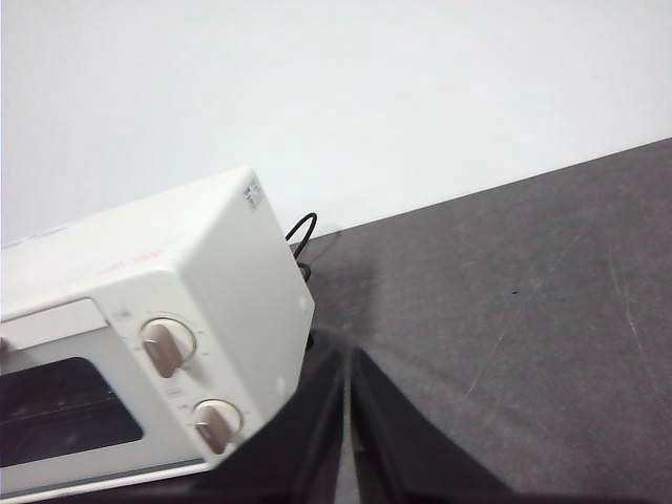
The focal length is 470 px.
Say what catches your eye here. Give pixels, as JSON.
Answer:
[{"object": "black power cable", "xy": [313, 223]}]

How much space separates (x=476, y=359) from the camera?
420 millimetres

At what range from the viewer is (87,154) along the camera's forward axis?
742 millimetres

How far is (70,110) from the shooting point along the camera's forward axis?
0.710 m

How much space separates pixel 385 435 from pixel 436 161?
0.661 meters

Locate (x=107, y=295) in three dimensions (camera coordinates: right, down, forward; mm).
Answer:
(-150, 29, 301)

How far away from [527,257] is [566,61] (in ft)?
0.959

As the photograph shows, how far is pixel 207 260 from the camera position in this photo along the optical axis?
32.5 centimetres

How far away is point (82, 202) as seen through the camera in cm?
78.1

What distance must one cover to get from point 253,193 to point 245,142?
0.951 feet

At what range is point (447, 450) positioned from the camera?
2.98 inches

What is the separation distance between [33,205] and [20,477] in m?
0.524

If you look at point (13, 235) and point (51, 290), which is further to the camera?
point (13, 235)

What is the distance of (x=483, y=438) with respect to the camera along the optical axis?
34.9 centimetres

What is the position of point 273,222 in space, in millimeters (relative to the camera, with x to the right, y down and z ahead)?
(-74, -30, 492)

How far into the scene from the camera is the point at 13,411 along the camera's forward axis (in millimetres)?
519

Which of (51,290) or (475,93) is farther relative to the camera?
(475,93)

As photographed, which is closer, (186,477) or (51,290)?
(51,290)
